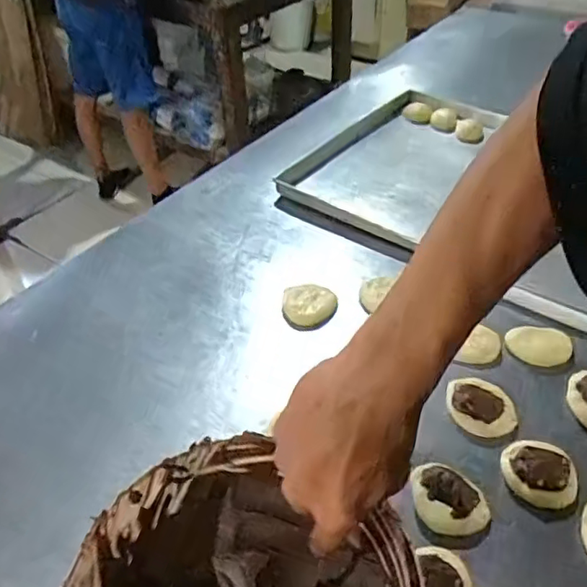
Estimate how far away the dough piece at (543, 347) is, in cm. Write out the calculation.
Opposite edges: (504, 343), (573, 350)
True span ≈ 8.6 cm
Apparent span = √((573 - 504)² + (350 - 343)²) = 69 px
Focal length ≈ 570 px
Depth = focal length · true span / apparent span = 570 · 8.6 / 69 = 71.0 cm
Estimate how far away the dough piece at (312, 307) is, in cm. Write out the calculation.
Opposite edges: (281, 307), (337, 307)
True span ≈ 7.7 cm
Apparent span = 337 - 281 = 56 px
Depth = focal length · true span / apparent span = 570 · 7.7 / 56 = 78.4 cm
